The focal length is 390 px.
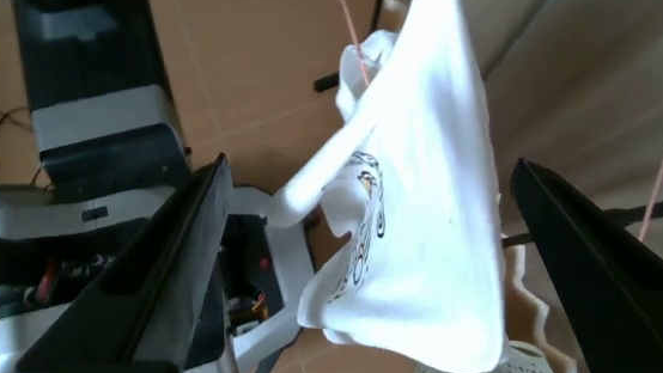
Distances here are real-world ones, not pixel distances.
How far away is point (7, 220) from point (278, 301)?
2.572 ft

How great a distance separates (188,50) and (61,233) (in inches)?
45.52

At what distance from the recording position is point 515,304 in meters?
1.27

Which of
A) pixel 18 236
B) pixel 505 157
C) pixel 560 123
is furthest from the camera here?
pixel 505 157

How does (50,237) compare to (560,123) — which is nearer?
(50,237)

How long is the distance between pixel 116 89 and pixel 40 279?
0.702 ft

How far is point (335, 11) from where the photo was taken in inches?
56.49

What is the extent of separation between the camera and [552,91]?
85.0 centimetres

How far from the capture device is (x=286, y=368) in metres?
1.20

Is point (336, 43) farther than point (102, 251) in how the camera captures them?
Yes

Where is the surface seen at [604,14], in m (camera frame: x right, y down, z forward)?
(0.470, -0.296, 0.645)

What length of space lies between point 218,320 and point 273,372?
901 millimetres

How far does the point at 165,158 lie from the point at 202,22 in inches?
45.38

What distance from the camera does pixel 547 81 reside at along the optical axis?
0.85 m

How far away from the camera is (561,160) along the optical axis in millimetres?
926

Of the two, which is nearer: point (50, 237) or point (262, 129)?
point (50, 237)

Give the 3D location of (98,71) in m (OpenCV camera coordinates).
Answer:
(-0.260, -0.130, 0.439)

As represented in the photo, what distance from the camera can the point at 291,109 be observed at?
53.53 inches

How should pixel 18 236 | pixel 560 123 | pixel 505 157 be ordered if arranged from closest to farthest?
pixel 18 236 → pixel 560 123 → pixel 505 157

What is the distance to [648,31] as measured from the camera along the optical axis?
0.59 metres

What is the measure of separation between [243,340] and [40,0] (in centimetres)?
85.9

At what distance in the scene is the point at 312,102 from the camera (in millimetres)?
1366

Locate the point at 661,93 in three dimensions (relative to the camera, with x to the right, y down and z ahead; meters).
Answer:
(0.537, -0.151, 0.606)
